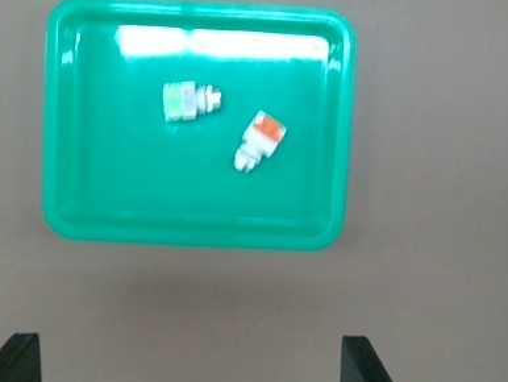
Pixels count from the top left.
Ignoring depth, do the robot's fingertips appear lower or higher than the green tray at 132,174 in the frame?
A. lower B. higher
A
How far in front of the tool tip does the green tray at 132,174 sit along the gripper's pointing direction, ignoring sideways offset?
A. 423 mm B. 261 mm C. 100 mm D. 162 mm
A
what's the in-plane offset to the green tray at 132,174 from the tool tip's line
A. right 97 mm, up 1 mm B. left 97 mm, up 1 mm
B
